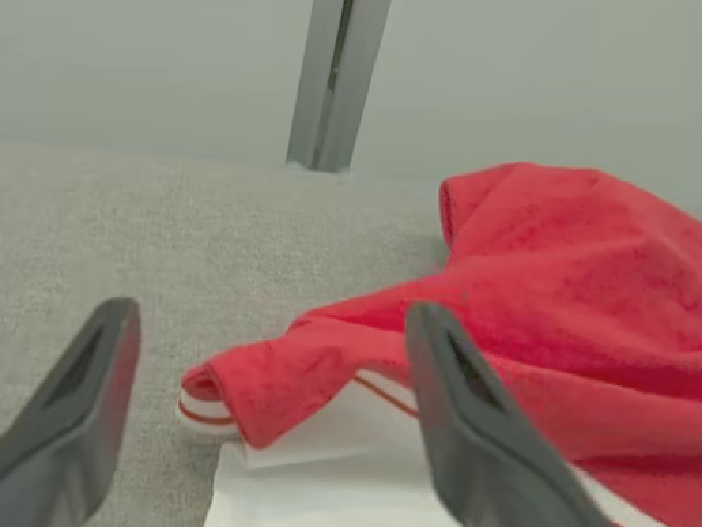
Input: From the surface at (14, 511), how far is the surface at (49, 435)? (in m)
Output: 0.010 metres
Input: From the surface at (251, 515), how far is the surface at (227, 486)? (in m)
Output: 0.012 metres
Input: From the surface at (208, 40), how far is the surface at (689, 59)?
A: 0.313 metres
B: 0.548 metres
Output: B: 0.548 metres
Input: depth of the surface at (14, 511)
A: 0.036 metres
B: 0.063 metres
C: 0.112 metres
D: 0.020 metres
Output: B: 0.063 metres
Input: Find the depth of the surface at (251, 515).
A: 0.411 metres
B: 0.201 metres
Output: B: 0.201 metres
